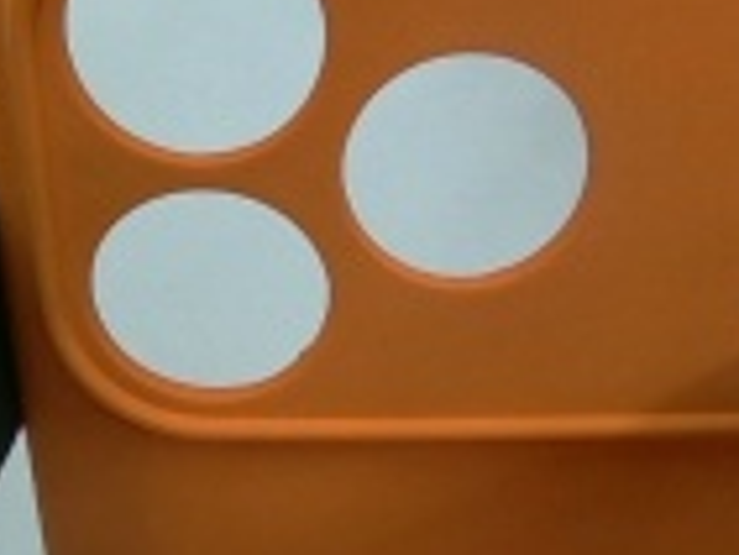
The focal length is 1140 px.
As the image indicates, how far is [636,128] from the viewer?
0.08m

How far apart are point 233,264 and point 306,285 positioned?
0.02 metres

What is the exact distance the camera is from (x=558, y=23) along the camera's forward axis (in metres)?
0.07

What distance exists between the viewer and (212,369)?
0.25m

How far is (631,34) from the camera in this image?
0.243 ft

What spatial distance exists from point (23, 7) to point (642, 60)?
0.04m

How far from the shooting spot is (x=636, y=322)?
0.09 m

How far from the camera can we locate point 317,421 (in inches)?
3.49

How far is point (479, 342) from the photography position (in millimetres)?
86

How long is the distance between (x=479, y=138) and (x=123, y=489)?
0.22 metres

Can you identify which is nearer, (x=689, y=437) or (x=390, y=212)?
(x=689, y=437)

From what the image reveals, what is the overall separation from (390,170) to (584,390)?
202mm

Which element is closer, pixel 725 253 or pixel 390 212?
pixel 725 253

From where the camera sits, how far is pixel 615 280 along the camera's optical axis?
83mm

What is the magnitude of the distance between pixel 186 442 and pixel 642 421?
0.04 metres

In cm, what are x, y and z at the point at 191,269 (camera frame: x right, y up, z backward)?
(-4.1, 0.2, -26.3)

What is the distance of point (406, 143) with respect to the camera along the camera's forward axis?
0.29 meters

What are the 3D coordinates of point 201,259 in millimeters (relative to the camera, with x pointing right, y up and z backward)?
(-39, 5, -264)

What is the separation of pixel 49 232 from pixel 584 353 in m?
0.04

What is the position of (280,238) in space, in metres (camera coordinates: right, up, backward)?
(-0.021, 0.010, -0.271)
